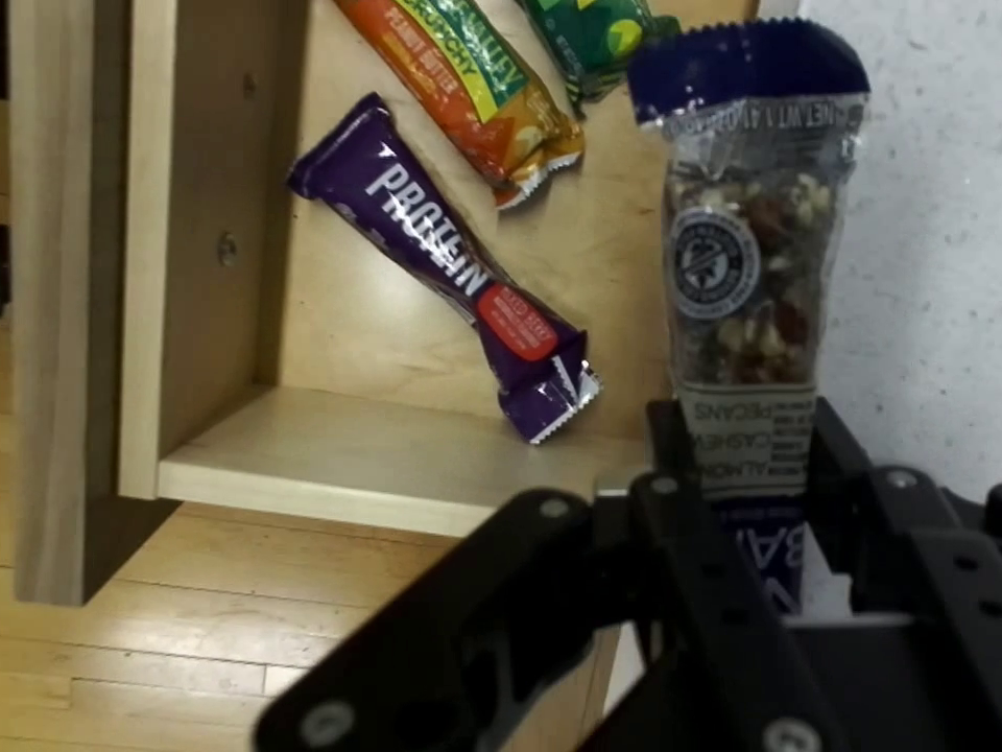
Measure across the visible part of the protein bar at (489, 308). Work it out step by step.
True size ≈ 14.8 cm
Opposite edges: (327, 134), (582, 409)
Size in pixels = √((582 − 327)² + (409 − 134)²) = 375 px
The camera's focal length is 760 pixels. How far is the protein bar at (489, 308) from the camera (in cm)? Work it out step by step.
Depth = focal length × true size / size in pixels = 760 × 14.8 / 375 = 30.0 cm
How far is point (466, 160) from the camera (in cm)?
31.6
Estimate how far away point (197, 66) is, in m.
0.229
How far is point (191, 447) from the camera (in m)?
0.260
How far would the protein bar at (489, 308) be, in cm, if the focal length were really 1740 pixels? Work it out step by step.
Depth = focal length × true size / size in pixels = 1740 × 14.8 / 375 = 68.7 cm
